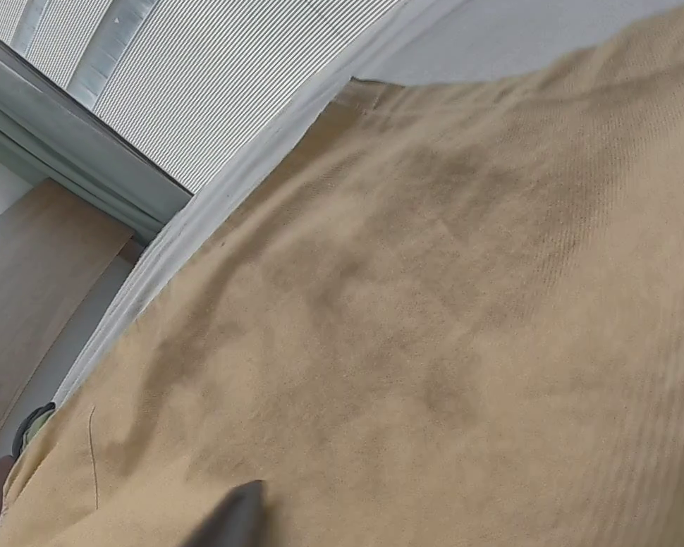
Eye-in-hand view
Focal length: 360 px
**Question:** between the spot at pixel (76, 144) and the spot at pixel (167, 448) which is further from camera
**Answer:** The spot at pixel (76, 144)

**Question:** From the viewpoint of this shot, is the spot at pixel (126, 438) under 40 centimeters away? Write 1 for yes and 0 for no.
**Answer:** 1

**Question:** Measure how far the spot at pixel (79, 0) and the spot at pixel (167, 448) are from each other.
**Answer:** 136.0 centimeters

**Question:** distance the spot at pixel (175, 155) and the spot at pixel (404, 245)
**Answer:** 123.3 centimeters

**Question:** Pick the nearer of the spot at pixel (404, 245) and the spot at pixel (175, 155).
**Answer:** The spot at pixel (404, 245)

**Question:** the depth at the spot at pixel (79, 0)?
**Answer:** 81.1 centimeters

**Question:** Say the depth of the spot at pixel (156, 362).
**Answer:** 21.2 centimeters

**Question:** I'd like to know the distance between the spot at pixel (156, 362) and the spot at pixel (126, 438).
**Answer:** 5.3 centimeters

